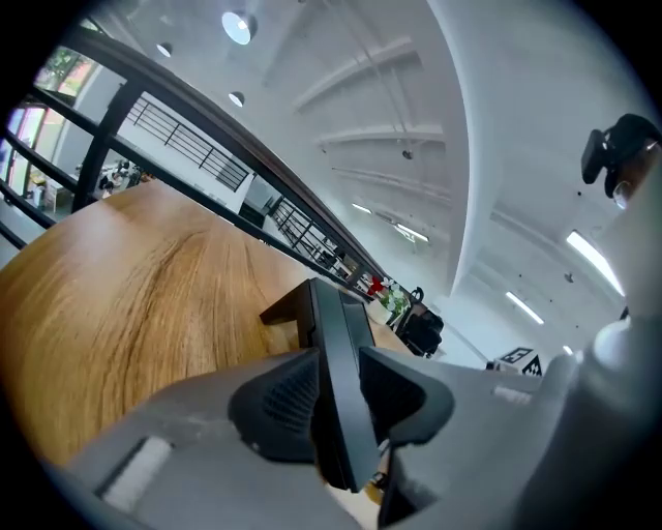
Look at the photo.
**Question:** From where the camera stands, is the point at x=372, y=209 or the point at x=326, y=226 closer?
**Answer:** point at x=326, y=226

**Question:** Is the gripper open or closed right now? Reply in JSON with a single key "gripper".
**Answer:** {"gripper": "closed"}

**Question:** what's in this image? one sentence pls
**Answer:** A fisheye wrist view of a gripper and a dark angular object at a wood-grain tabletop, with black railings, a small flower arrangement and a white ceiling with lights behind.

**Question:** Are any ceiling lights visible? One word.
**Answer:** Yes

**Question:** Find the depth of the point at x=319, y=186. In meters, please. Digits only.
**Answer:** 5.41

**Question:** Which one is farther, camera-wise: the spot @ x=336, y=384 or the point at x=431, y=141?
**Answer:** point at x=431, y=141

